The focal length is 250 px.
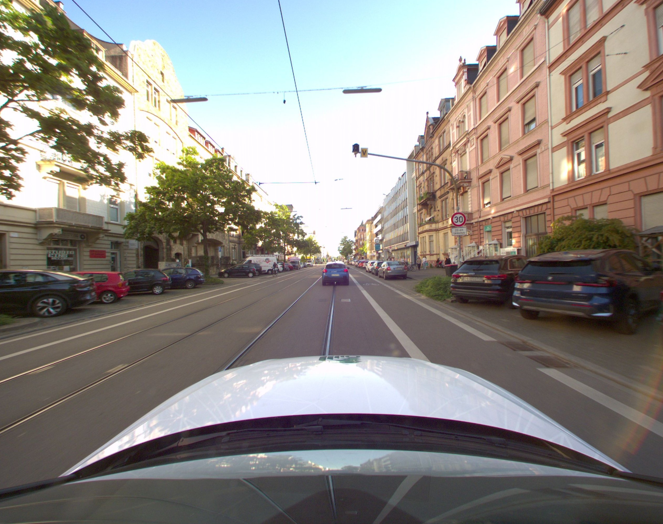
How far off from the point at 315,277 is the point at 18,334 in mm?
18546

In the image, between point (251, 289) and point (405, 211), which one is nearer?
point (251, 289)

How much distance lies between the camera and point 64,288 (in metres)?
9.01

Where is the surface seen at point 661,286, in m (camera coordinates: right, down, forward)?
(4.49, 0.33, 3.36)

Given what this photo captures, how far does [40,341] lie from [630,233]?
2001 centimetres

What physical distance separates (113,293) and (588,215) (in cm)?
2287

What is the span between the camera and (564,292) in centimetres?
498

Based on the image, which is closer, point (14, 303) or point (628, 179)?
point (14, 303)

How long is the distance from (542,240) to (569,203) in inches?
95.5

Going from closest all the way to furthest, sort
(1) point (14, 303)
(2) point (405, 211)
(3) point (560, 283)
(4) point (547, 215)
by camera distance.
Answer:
(3) point (560, 283), (1) point (14, 303), (4) point (547, 215), (2) point (405, 211)

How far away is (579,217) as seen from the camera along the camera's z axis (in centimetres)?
1221

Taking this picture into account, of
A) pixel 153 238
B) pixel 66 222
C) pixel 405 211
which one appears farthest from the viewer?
pixel 405 211

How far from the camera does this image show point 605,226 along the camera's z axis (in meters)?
11.0

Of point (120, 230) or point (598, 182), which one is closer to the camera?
point (598, 182)

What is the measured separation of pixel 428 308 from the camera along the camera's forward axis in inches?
317

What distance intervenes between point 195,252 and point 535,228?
1342 inches

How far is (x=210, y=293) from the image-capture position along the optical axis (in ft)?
48.3

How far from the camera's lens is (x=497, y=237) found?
1948 cm

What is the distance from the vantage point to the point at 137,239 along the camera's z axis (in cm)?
2018

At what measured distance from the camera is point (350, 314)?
7.22 metres

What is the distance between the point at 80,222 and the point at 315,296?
661 inches

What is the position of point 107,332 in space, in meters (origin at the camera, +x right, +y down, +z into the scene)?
(-5.50, 1.71, 6.34)

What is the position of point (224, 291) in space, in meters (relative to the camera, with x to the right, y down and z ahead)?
(-6.26, 1.74, 15.06)
